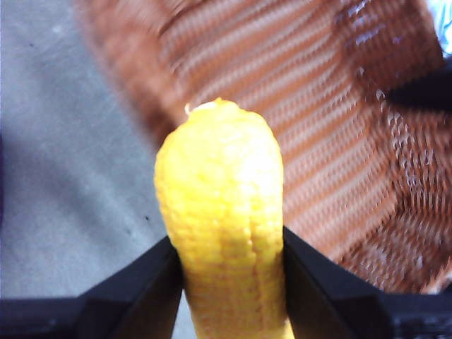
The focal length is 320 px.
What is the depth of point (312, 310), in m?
0.093
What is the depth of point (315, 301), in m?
0.090
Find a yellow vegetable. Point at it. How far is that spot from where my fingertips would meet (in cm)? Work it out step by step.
Where the fingertips would meet: at (231, 234), depth ≈ 13.3 cm
Yellow vegetable: at (219, 178), depth ≈ 9.3 cm
Ahead = object depth - fingertip depth = 9.3 - 13.3 = -4.0 cm
Right of the fingertips ≈ -0.3 cm
Down from the fingertips ≈ -2.4 cm
Total distance = √(ahead² + right² + down²) = √((-4.0)² + (-0.3)² + (-2.4)²) = 4.7 cm
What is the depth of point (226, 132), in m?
0.096
